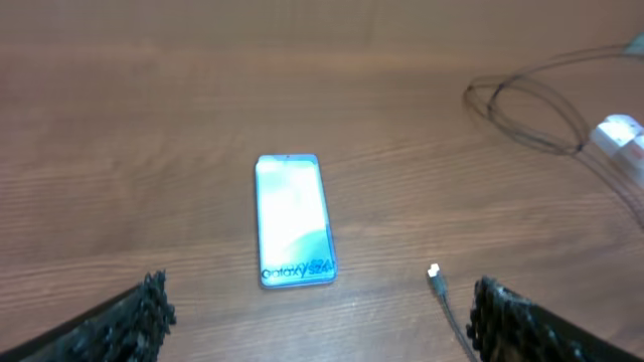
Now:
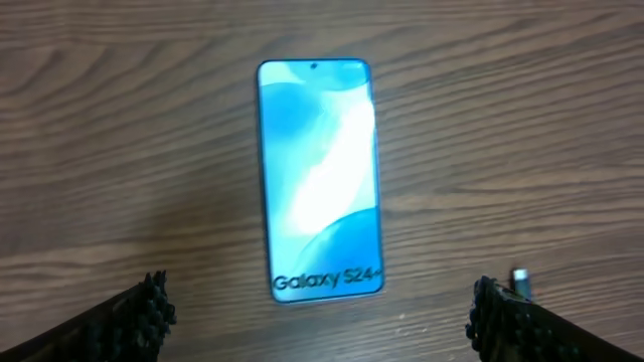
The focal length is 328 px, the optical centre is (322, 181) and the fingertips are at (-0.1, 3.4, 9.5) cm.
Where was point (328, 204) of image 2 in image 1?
[296, 227]
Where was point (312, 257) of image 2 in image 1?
[287, 258]
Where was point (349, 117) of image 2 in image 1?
[306, 181]
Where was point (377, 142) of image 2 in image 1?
[325, 197]
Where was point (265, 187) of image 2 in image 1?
[258, 219]
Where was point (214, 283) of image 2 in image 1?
[223, 278]
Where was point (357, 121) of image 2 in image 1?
[311, 183]
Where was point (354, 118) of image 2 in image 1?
[309, 181]
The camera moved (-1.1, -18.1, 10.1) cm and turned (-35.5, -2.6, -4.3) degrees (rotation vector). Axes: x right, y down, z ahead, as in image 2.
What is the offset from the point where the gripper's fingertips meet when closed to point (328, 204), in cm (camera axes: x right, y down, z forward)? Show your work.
Same point in image 1: (296, 227)
Lens distortion: small
With the camera's turn undone = (296, 227) rotated by (35.5, 2.6, 4.3) degrees = (314, 9)
Parallax in y = 9 - 204 = -195 px
Pixels from centre = 9 - 181 = -172 px
Depth = (focal length · move down - pixels from centre · move ahead) / parallax = (328 · (-18.1) - (-172) · 10.1) / (-195) = (-5936.8 - (-1737.2)) / (-195) = -4199.6 / (-195) = 21.5 cm
Right of the camera = (x - centre x) · depth / focal length = (328 - 322) · 21.5 / 328 = 0.4 cm
Down from the camera = (y - centre y) · depth / focal length = (204 - 181) · 21.5 / 328 = 1.5 cm
From the fingertips = (right, down, depth) - fingertips = (0.4, 1.5, 21.5) - (-0.1, 3.4, 9.5) = (0.5, -1.9, 12.0) cm
Between the fingers? no
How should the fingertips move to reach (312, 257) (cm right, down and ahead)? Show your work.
Same point in image 1: (287, 258)
Lens distortion: small
With the camera's turn undone = (287, 258) rotated by (35.5, 2.6, 4.3) degrees = (303, 44)
Parallax in y = 44 - 257 = -213 px
Pixels from centre = 44 - 181 = -137 px
Depth = (focal length · move down - pixels from centre · move ahead) / parallax = (328 · (-18.1) - (-137) · 10.1) / (-213) = (-5936.8 - (-1383.7)) / (-213) = -4553.1 / (-213) = 21.4 cm
Right of the camera = (x - centre x) · depth / focal length = (312 - 322) · 21.4 / 328 = -0.7 cm
Down from the camera = (y - centre y) · depth / focal length = (257 - 181) · 21.4 / 328 = 5.0 cm
From the fingertips = (right, down, depth) - fingertips = (-0.7, 5.0, 21.4) - (-0.1, 3.4, 9.5) = (-0.6, 1.6, 11.9) cm
Between the fingers? no
